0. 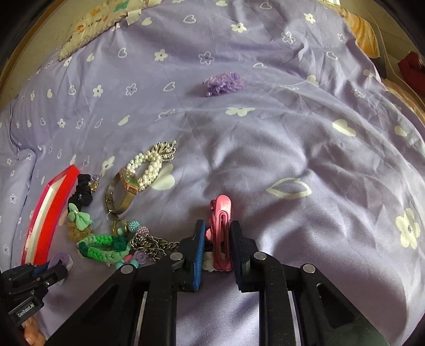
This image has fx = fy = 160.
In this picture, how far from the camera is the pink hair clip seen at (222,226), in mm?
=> ~120 mm
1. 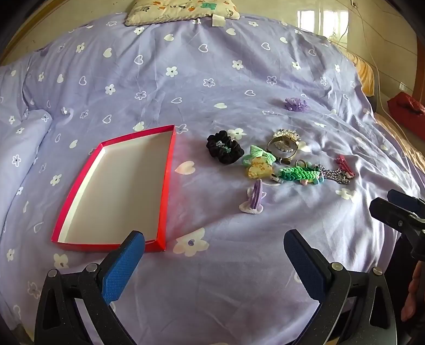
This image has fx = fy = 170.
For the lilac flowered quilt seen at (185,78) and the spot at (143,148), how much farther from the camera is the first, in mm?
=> ~171 mm
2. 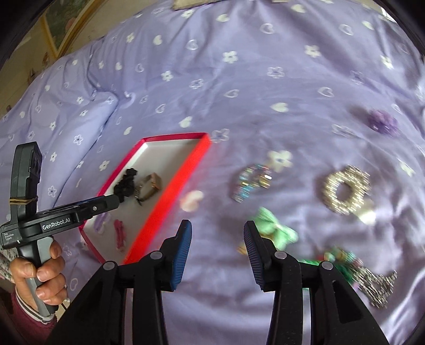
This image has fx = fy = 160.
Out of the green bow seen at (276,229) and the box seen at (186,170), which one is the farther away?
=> The box
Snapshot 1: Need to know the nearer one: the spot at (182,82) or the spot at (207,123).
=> The spot at (207,123)
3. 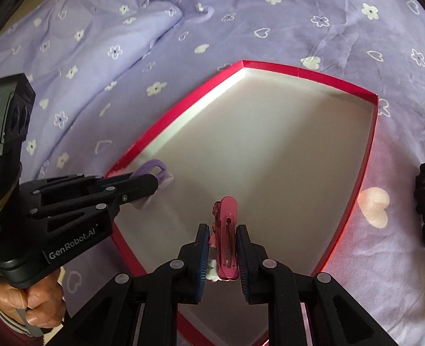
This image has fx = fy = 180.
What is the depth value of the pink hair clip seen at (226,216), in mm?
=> ~120 mm
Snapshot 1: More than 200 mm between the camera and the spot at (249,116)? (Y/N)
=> Y
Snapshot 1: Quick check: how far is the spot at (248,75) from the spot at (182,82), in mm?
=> ~249 mm
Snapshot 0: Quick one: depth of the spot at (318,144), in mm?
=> ~158 mm
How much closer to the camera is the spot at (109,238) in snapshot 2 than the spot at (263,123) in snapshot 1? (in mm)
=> 146 mm
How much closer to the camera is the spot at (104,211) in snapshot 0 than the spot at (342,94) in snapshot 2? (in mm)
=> 83 mm
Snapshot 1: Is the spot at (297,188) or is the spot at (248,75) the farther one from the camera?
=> The spot at (248,75)
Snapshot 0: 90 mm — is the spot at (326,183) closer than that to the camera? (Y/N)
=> N
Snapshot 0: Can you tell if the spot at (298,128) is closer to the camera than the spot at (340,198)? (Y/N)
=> N
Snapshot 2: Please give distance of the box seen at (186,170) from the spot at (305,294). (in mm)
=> ~239 mm
